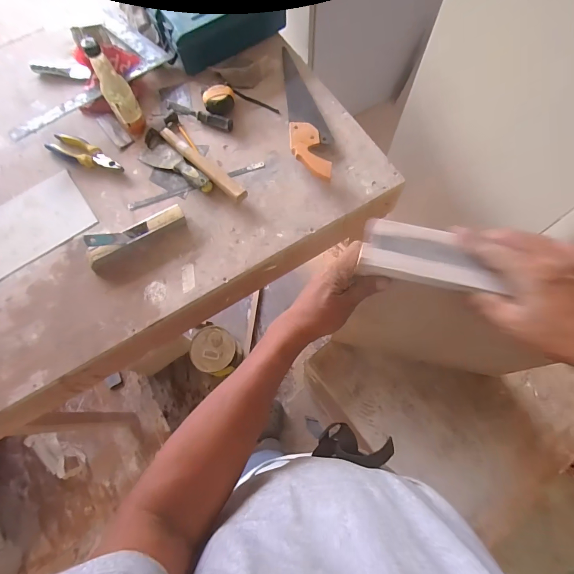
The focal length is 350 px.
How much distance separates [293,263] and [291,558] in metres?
0.570

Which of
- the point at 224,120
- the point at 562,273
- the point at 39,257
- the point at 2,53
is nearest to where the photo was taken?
the point at 562,273

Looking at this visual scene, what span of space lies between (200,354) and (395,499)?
0.990m

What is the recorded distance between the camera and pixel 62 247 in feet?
2.376

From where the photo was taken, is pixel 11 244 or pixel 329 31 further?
pixel 329 31

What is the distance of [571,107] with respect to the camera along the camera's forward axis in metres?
0.667

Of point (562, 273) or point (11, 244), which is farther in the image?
point (11, 244)

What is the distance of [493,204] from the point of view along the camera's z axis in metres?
0.870

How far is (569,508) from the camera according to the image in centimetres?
109.2

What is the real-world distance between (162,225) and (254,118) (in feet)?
1.125

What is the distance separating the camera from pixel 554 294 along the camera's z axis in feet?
1.032

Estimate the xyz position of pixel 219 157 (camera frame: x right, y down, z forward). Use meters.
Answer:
(-0.153, -0.291, 0.781)

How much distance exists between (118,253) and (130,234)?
0.154 ft

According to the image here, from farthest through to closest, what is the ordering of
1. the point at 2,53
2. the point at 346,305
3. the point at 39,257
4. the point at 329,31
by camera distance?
the point at 329,31 > the point at 2,53 > the point at 39,257 > the point at 346,305

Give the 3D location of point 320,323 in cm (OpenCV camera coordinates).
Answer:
(4.0, 4.4, 42.3)

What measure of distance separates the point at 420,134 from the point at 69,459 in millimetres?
1622

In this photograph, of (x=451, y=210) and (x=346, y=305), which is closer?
(x=346, y=305)

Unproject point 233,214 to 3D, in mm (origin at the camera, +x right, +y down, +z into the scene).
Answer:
(-113, -154, 738)

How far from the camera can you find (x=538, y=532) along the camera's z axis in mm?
1125

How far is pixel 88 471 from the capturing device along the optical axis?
1.315 meters

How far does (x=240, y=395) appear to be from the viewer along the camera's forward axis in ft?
1.244

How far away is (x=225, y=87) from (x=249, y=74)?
9.9 centimetres

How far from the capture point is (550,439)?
727mm
